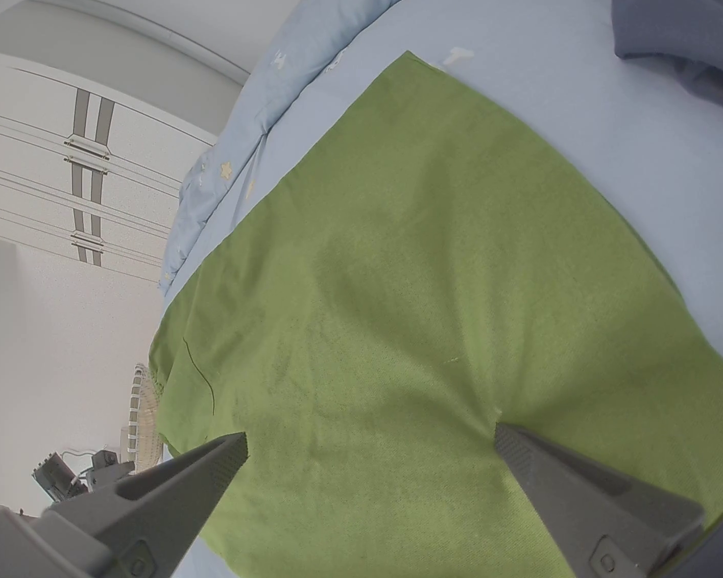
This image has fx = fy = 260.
greater camera distance (the point at column 397, row 425, the point at column 339, row 242) = point at column 339, row 242
farther item, the point at column 122, row 349 vs the point at column 134, row 438 = point at column 122, row 349
the point at column 134, row 438 / the point at column 397, row 425 distance (centimeters) = 57.6
